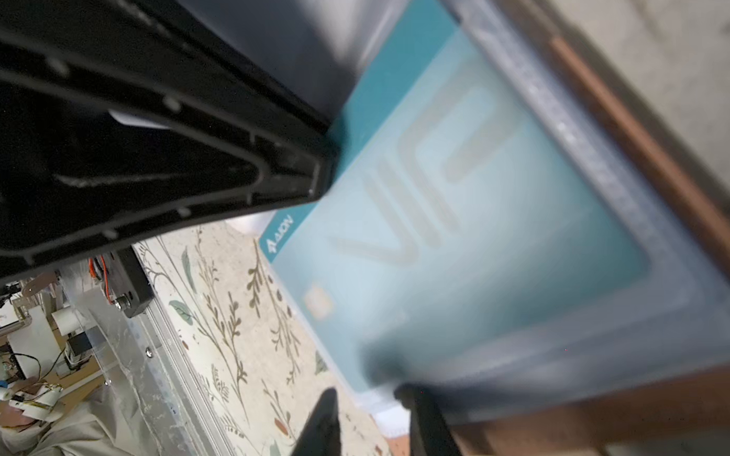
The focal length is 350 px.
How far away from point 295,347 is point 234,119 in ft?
0.33

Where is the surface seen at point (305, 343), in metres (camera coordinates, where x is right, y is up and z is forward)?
(-0.022, -0.041, 0.137)

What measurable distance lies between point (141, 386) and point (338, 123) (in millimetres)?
448

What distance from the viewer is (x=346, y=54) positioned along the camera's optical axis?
7.8cm

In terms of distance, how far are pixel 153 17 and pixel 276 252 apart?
0.07 m

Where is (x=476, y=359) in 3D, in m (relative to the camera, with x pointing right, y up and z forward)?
(0.025, -0.027, 0.080)

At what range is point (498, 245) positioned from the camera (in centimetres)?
6.7

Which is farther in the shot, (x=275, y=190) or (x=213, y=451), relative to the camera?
(x=213, y=451)

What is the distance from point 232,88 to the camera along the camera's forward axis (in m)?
0.07

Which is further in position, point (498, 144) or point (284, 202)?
point (284, 202)

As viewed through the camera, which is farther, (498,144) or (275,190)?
(275,190)

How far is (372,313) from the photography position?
0.10 m

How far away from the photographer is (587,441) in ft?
0.23

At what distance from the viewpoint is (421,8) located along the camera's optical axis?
0.06 m

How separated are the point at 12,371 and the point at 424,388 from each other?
1.05 m

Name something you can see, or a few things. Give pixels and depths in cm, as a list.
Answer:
- cluttered workbench [17, 334]: 79.7 cm

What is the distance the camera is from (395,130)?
7.2 cm

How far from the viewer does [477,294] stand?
7.4 cm
